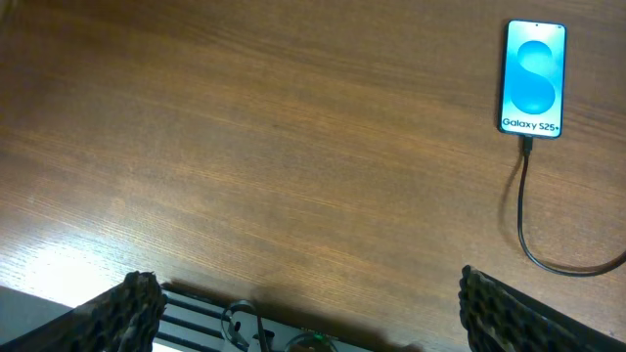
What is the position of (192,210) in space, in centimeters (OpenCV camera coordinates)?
(-15.6, 4.4, 40.6)

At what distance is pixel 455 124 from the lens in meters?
0.411

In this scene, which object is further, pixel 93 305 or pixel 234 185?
pixel 234 185

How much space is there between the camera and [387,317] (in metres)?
0.380

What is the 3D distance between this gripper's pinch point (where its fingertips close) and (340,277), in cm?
30.9

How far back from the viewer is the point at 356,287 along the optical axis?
387 mm

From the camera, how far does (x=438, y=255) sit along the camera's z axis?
0.389 metres

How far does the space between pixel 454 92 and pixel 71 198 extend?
20.58 inches

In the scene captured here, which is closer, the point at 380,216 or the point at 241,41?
the point at 380,216

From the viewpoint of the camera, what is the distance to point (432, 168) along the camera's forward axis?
0.404 meters

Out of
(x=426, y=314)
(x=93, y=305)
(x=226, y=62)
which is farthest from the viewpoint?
(x=226, y=62)

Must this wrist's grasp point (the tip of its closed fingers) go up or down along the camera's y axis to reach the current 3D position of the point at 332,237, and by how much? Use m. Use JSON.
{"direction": "down", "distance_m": 0.041}

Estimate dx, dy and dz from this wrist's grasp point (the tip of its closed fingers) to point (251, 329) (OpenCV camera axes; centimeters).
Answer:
(-6.9, 13.9, 26.3)

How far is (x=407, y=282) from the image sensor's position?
1.265ft

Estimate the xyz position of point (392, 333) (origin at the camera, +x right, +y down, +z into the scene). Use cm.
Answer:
(9.4, 18.8, 37.8)

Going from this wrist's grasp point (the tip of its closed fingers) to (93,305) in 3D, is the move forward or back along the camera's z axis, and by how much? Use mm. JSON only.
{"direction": "back", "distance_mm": 25}

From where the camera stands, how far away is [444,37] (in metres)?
0.429

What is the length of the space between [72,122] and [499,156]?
0.568m

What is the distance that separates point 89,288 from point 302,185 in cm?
29.8

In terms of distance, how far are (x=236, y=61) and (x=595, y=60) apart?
1.573ft

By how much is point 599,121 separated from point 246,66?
46.7 cm

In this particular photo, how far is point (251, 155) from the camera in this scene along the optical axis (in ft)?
1.359

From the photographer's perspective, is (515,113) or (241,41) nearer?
(515,113)

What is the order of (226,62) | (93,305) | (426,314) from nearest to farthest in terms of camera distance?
(93,305) < (426,314) < (226,62)

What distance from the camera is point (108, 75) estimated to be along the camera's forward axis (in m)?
0.437

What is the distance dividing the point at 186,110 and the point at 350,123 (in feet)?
0.724

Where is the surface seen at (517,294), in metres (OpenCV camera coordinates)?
(0.049, 0.028, 0.075)
